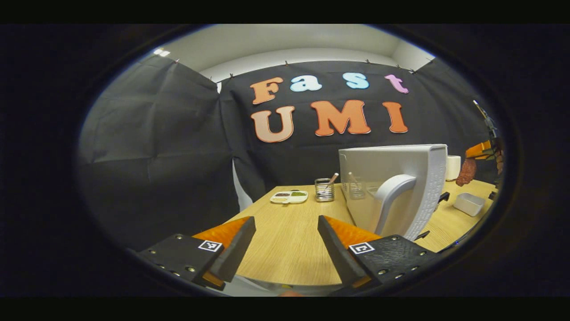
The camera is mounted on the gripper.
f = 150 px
Input: Which of the point at 310,121 and the divided white plate at 289,196 is at the front, depth-wise?
Output: the divided white plate at 289,196
Input: Could you estimate how far the point at 304,174 is from the camera in centimeters?
Output: around 98.1 cm
Input: How much more depth does the point at 286,87 have than the point at 178,150 in centimeters?
Output: around 29.1 cm
